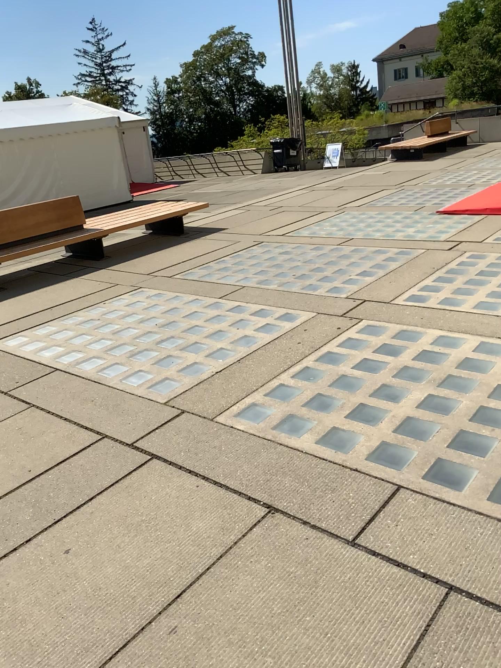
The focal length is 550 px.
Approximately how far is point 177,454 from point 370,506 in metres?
1.01

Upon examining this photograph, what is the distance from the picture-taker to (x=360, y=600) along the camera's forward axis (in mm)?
1800

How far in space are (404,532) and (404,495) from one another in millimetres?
203

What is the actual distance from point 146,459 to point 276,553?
95 cm

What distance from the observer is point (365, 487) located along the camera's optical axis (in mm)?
2320

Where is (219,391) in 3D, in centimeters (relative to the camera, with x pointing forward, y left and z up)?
(335, 18, -39)

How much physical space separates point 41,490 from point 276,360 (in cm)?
172

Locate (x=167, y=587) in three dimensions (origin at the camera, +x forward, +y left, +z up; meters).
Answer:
(1.95, 0.29, -0.92)

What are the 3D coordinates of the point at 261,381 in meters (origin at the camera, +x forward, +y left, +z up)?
(3.43, -0.07, -0.34)

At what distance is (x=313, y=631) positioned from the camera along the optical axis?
1.71 meters

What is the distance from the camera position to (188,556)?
208 centimetres

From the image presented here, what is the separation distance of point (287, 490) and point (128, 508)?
2.26 feet

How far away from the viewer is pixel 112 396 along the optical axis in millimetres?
3434

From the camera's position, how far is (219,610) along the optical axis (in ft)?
6.01

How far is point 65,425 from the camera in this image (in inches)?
125

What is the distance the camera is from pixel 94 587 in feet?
6.53

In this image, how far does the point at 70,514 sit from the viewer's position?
2396 mm
